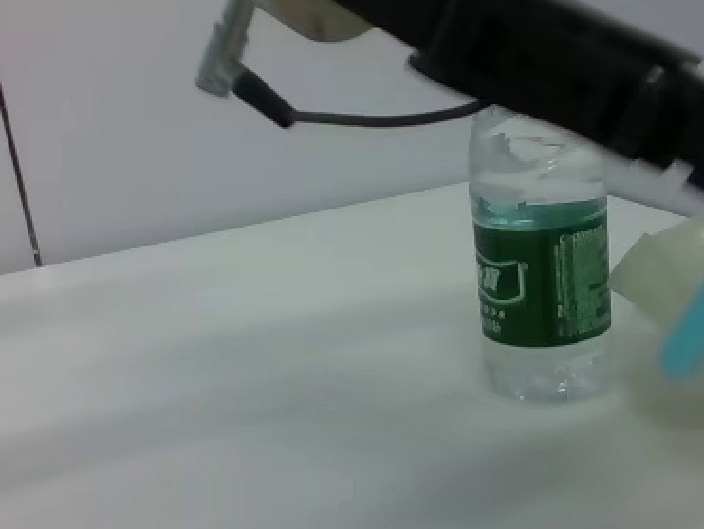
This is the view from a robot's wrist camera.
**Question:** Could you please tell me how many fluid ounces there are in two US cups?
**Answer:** There are 16 US fluid ounces in two US cups.

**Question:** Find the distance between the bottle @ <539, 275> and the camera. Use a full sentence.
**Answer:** Relative to the camera, the bottle @ <539, 275> sits at a depth of 19.0 inches.

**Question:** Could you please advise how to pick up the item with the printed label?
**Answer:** Grip it gently and keep it upright

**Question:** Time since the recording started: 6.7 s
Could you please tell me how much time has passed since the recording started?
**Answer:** 6.7 seconds

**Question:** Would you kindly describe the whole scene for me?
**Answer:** A clear plastic bottle with a green label stands on a white surface in front of a pale wall. A blurry dark bar-like part and a thin dark cable cross the upper part of the view. At the right edge there are a pale object and a bit of light blue, both only partly visible.

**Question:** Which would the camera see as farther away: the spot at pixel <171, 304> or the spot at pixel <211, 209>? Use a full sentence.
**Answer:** For the spot at pixel <171, 304> versus the spot at pixel <211, 209>, the deeper object is the spot at pixel <211, 209>.

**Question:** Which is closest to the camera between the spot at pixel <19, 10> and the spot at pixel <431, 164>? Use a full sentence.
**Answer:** The spot at pixel <19, 10> and the spot at pixel <431, 164> differ in depth, and the closer of them is the spot at pixel <19, 10>.

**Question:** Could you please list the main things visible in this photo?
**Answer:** Plastic bottle, white surface, dark bar-like part, thin cable, pale object

